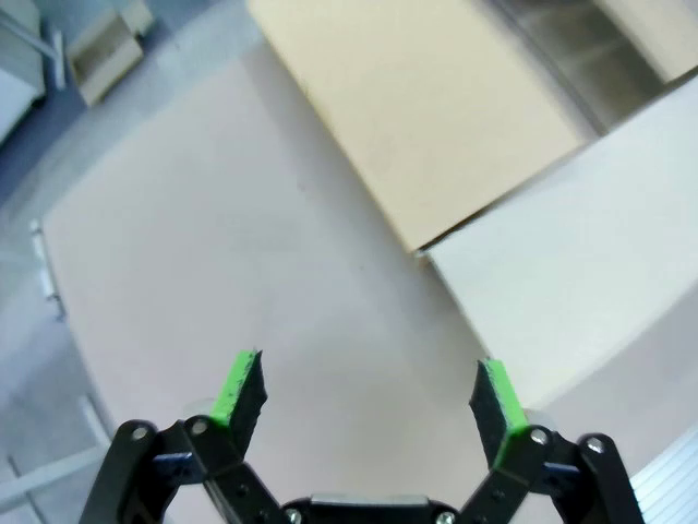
what's the gap in depth from point (645, 225) to point (259, 108)
Roughly is fine.
154 millimeters.
Tell me the distance between point (645, 225) and point (213, 313). Roughly is fine.
364 millimeters.
How far does the camera sit from point (610, 316)? Roughly is fine.
211 millimeters.
Give me the depth of point (148, 124). Roughly is fine.
383 millimeters.
